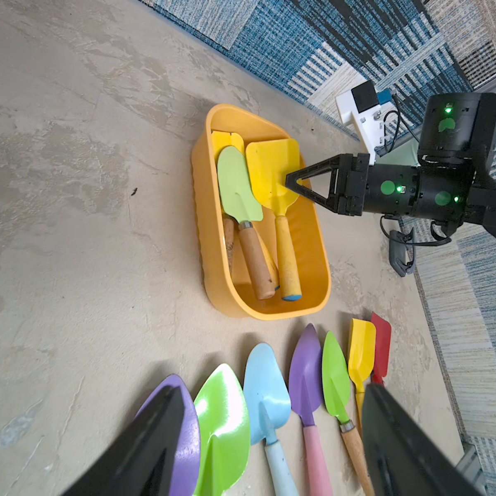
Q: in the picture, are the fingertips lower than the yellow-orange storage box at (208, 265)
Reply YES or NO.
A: YES.
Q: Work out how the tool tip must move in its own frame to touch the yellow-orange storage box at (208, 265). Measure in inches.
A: Left: 2.8 in, down: 2.7 in and forward: 7.5 in.
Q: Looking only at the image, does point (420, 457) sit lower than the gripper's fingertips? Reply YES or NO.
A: YES.
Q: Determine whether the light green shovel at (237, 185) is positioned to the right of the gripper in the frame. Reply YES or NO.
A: NO.
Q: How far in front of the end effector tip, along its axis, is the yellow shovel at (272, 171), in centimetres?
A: 30.4 cm.
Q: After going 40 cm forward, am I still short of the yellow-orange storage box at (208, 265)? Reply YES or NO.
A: NO.
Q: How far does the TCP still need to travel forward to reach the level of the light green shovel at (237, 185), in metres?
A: 0.271 m.
